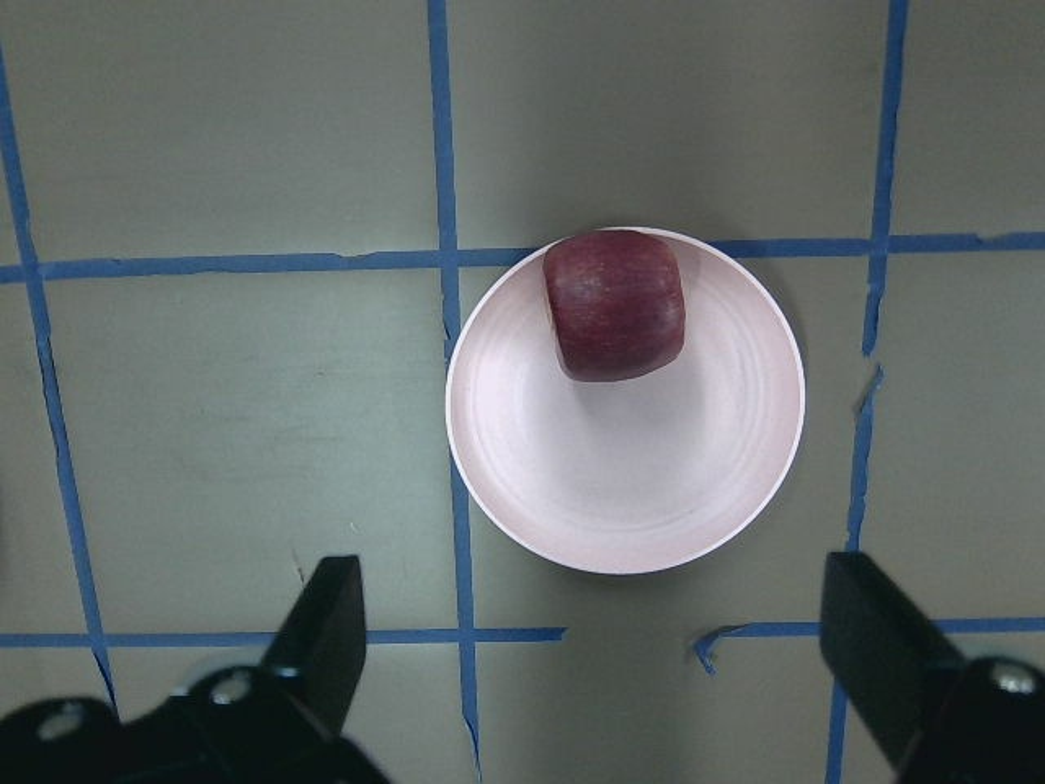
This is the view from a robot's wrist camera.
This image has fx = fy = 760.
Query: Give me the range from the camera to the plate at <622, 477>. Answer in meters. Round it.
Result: 0.45 meters
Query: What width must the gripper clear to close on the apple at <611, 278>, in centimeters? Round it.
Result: 6 centimeters
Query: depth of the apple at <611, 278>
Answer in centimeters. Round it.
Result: 36 centimeters
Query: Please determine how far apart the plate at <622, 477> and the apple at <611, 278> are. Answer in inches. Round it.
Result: 6 inches
